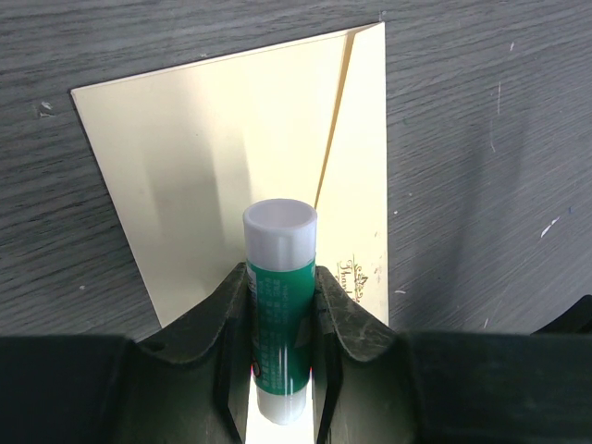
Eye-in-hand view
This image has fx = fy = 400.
From where the camera is, is the envelope near <218, 167> the more distant one compared to the green glue stick near <279, 231>?
A: Yes
B: No
-> A
How far do you reckon the envelope near <218, 167> is from the spot at <462, 321>?
A: 12.5 inches
B: 5.9 inches
C: 8.6 inches
-> C
So how far away from us is the spot at <272, 191> in this picture?
A: 5.7 inches
B: 2.9 inches
C: 11.3 inches
D: 22.1 inches
-> A
how far is the spot at <544, 292> from the green glue stick near <279, 231> in real life
A: 19.9 inches
B: 13.4 inches
-> B
What depth would a depth sensor at the camera report for the spot at <30, 27>?
A: 29.8 inches
B: 7.2 inches
C: 3.6 inches
D: 14.7 inches
-> C
From the camera's point of view, which is nearer: the spot at <462, 321> or the spot at <544, 292>?
A: the spot at <462, 321>
B: the spot at <544, 292>
-> A
In three-dimensional space, how far apart are the spot at <30, 27> and the spot at <496, 277>?
A: 8.2 inches
B: 16.1 inches
C: 11.5 inches
D: 22.7 inches
-> C
